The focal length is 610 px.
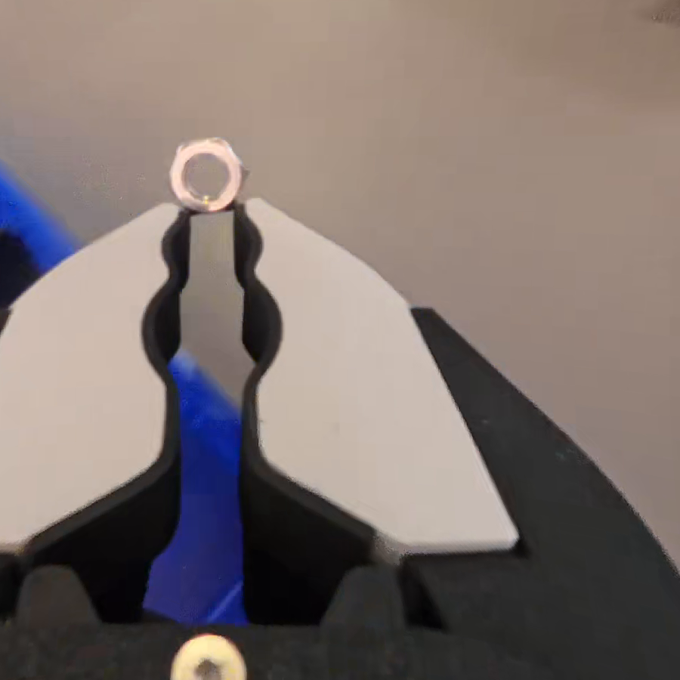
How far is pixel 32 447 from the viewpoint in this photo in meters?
0.069

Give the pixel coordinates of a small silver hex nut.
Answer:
[207,180]

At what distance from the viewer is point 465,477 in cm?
7.7

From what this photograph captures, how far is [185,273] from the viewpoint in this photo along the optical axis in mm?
117

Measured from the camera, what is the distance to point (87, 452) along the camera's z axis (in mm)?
70

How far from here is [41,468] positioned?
6.8cm

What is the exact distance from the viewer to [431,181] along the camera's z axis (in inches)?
11.67

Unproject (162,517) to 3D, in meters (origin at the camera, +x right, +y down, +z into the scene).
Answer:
(-0.022, 0.021, 0.074)

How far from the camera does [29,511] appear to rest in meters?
0.063

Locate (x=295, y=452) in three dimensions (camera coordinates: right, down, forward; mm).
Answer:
(-6, 13, 75)

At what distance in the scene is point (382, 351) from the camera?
91 mm
